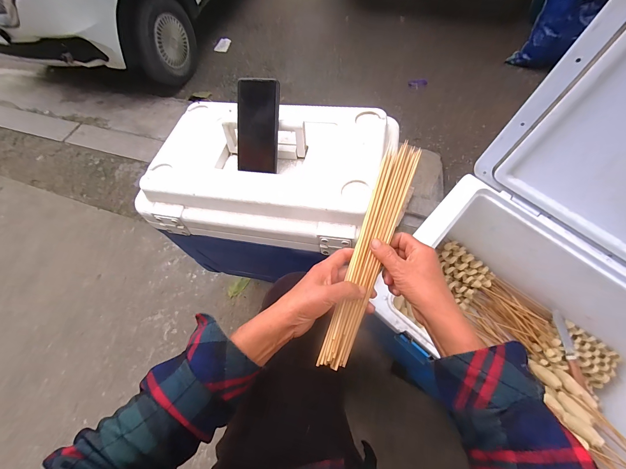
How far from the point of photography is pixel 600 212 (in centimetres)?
49.6

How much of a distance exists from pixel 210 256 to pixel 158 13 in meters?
1.405

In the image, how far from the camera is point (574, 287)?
0.603m

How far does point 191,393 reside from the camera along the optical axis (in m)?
0.286

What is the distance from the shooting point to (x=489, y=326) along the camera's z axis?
69.6 cm

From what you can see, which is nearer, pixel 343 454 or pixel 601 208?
pixel 343 454

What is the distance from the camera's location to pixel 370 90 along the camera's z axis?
1530 mm

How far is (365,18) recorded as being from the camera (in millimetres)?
1698

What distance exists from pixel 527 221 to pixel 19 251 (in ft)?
5.490

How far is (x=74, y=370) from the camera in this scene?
849 mm

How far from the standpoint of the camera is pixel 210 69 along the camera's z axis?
167.0 cm

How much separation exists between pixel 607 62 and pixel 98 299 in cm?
136.6

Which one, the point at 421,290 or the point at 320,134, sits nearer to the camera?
the point at 421,290

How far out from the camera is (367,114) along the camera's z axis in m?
0.545

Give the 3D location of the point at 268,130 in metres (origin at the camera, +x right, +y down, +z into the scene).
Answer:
(-0.078, -0.182, 0.489)

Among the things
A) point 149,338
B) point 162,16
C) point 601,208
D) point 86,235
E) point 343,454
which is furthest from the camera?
point 162,16

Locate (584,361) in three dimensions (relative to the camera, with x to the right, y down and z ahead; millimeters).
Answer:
(598, 279, 615)

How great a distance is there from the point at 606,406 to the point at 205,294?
42.94 inches

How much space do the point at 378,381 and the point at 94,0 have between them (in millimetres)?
1736

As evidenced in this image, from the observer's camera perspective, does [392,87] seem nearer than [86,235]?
No

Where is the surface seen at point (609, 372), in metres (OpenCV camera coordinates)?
(0.642, 0.299, 0.605)

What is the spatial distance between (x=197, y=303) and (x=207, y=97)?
1.247m

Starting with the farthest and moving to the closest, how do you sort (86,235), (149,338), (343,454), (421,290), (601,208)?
(86,235), (149,338), (601,208), (343,454), (421,290)
